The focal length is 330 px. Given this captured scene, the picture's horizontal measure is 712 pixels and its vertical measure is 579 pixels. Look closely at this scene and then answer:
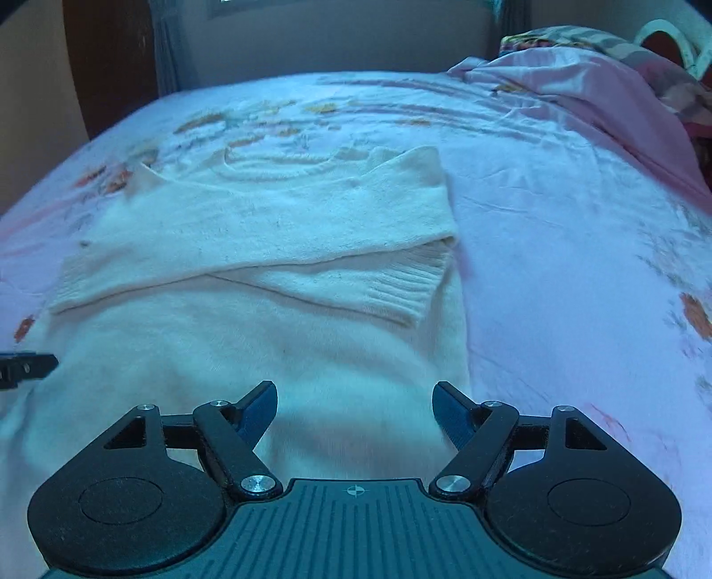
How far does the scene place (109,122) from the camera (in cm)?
164.9

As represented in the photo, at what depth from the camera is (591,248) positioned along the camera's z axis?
246 mm

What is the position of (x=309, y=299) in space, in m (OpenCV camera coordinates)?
(-0.028, -0.005, 0.209)

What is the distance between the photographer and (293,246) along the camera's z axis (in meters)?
0.24

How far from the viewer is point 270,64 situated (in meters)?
1.45

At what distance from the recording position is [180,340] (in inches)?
7.48

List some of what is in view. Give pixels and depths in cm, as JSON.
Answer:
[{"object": "crumpled pink blanket", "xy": [601, 98], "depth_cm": 43.9}]

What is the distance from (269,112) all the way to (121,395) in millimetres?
583

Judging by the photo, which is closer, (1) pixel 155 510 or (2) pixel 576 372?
(1) pixel 155 510

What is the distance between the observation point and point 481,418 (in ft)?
0.31

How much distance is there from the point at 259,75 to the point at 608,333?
2.00 metres

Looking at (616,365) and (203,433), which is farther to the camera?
(616,365)

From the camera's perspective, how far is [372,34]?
1313mm

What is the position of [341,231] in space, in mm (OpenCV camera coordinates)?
(-9, -60, 256)

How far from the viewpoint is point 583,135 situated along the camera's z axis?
0.48 metres

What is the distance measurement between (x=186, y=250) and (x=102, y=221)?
17.6 cm

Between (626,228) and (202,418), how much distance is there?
0.42 meters

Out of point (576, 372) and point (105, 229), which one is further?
point (105, 229)
